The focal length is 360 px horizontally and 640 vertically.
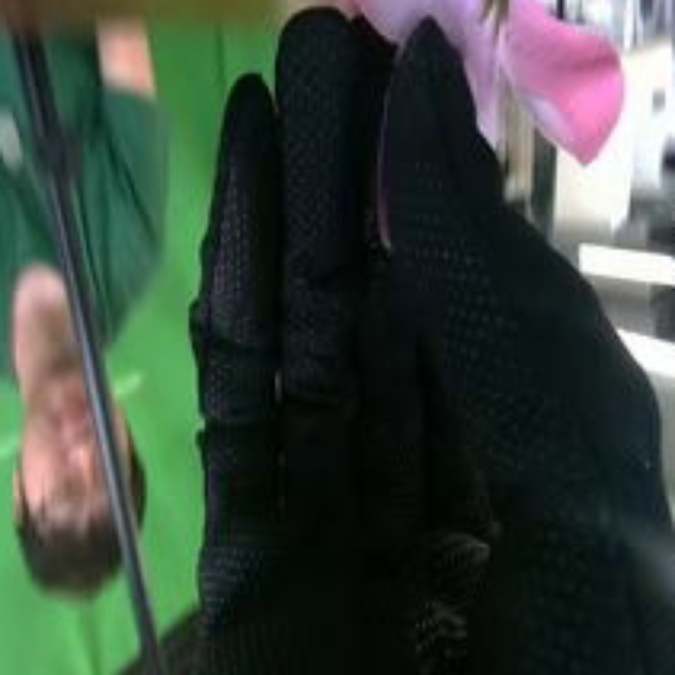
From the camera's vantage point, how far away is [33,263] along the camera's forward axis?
2.190 ft

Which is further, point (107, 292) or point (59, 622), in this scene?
point (59, 622)

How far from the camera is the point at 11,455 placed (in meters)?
1.04

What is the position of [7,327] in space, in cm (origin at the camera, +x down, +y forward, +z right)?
(-1.0, 67.3, -61.1)

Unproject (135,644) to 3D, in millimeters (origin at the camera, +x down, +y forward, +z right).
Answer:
(628, 1309, -731)

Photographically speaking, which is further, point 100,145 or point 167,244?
point 167,244

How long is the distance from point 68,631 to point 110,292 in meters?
0.82

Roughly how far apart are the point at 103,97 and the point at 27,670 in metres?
1.03

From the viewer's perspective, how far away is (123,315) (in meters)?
0.78

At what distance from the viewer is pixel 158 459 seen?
1.30 metres

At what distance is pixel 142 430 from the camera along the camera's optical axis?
125.0 centimetres

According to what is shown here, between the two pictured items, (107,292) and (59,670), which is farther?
(59,670)

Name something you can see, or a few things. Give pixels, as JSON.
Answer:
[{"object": "pink flower", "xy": [567, 84]}]

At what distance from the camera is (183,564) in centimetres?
139.4

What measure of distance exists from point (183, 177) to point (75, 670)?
0.98 metres

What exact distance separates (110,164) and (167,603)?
3.345ft

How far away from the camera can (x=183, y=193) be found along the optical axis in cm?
125.9

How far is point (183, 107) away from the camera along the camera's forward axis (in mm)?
1230
